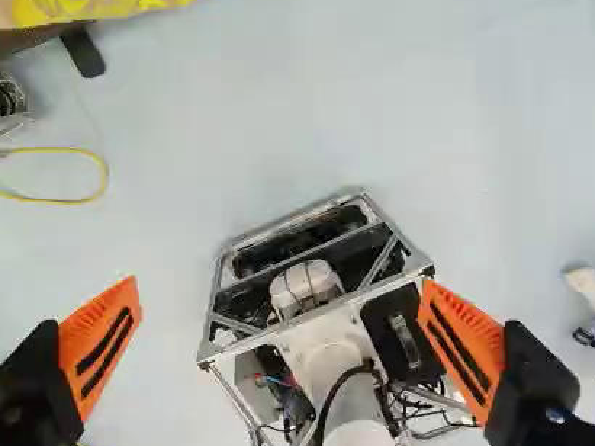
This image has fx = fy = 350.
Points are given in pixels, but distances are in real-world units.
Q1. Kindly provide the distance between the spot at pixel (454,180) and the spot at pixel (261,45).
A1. Roughly 79.4 cm.

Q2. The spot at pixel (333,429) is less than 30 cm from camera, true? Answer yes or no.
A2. no

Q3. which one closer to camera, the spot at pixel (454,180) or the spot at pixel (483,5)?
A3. It looks like the spot at pixel (483,5) is nearer.

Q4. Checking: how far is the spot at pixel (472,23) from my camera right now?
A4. Roughly 104.1 cm from the viewpoint.

